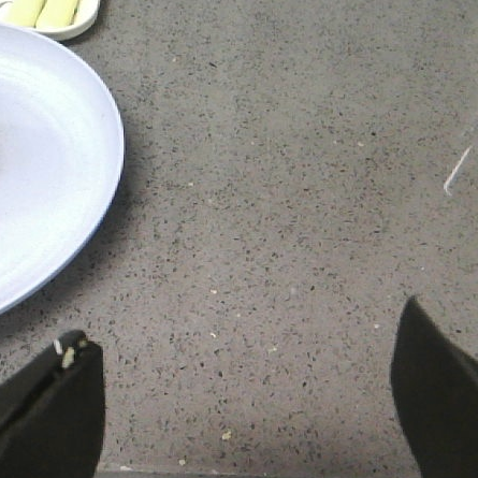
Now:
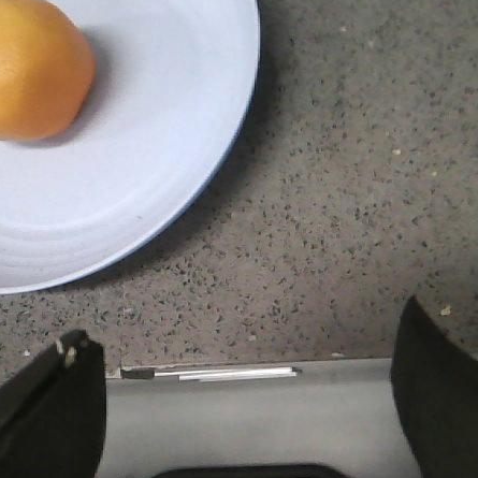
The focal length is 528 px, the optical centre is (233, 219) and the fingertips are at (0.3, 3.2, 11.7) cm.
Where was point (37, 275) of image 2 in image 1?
out of view
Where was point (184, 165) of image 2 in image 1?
[23, 266]
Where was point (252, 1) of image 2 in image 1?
[121, 143]
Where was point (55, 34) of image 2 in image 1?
out of view
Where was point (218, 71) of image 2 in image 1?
[78, 191]
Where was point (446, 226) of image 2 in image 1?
[240, 361]
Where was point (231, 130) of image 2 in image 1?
[76, 244]
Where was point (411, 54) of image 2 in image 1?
[239, 217]
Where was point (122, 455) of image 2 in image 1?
out of view
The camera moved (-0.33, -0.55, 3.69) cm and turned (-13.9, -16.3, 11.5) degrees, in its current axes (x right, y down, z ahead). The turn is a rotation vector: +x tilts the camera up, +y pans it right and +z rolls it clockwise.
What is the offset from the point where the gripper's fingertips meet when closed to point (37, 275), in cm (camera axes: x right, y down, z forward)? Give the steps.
Match in image 1: out of view, so can't triangulate
Estimated depth ≈ 24.6 cm
Right of the camera = (x - centre x) · depth / focal length = (37 - 233) · 24.6 / 528 = -9.1 cm
Down from the camera = (y - centre y) · depth / focal length = (275 - 219) · 24.6 / 528 = 2.6 cm
From the fingertips = (right, down, depth) - fingertips = (-9.1, 2.6, 24.6) - (0.3, 3.2, 11.7) = (-9.4, -0.6, 12.9) cm
Between the fingers? no
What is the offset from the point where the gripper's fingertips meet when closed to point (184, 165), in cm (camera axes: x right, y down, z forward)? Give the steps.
Match in image 1: (23, 266)
Lens distortion: small
Without the rotation = (23, 266) rotated by (13.9, 16.3, -11.5) degrees = (183, 162)
Shift in y = 162 - 165 = -3 px, too small to triangulate
Estimated depth ≈ 25.2 cm
Right of the camera = (x - centre x) · depth / focal length = (184 - 233) · 25.2 / 528 = -2.3 cm
Down from the camera = (y - centre y) · depth / focal length = (165 - 219) · 25.2 / 528 = -2.6 cm
From the fingertips = (right, down, depth) - fingertips = (-2.3, -2.6, 25.2) - (0.3, 3.2, 11.7) = (-2.6, -5.8, 13.5) cm
Between the fingers? no
